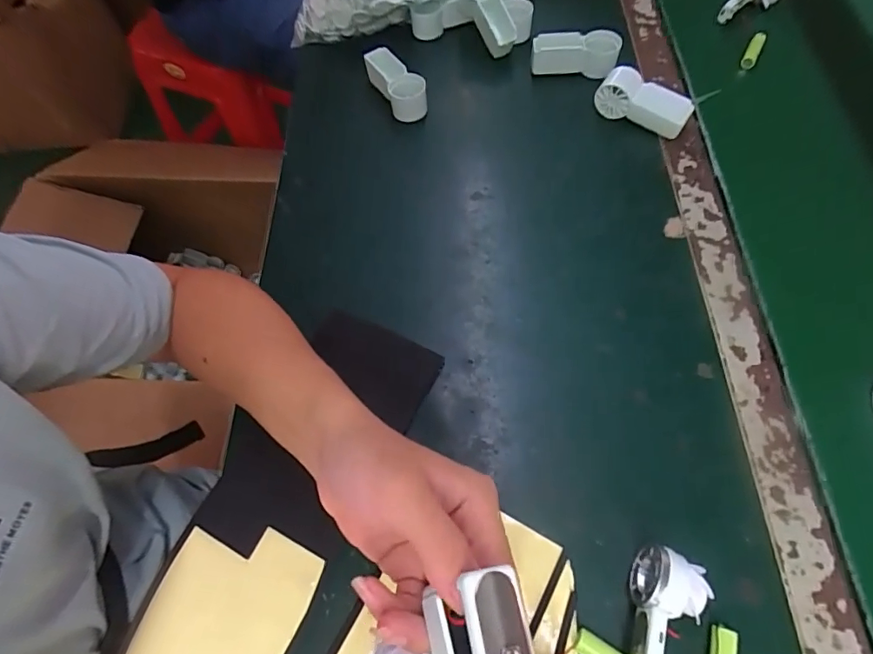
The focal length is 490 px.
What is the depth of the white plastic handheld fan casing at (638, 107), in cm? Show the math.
Edge pixels: (601, 83), (683, 128)
Actual size ≈ 9.9 cm
Apparent size = √((683 - 601)² + (128 - 83)²) = 94 px
Distance from the camera = focal length · actual size / apparent size = 490 · 9.9 / 94 = 51.6 cm
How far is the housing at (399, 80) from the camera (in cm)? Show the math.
Edge pixels: (375, 48), (422, 119)
Actual size ≈ 9.4 cm
Apparent size = √((422 - 375)² + (119 - 48)²) = 85 px
Distance from the camera = focal length · actual size / apparent size = 490 · 9.4 / 85 = 54.2 cm
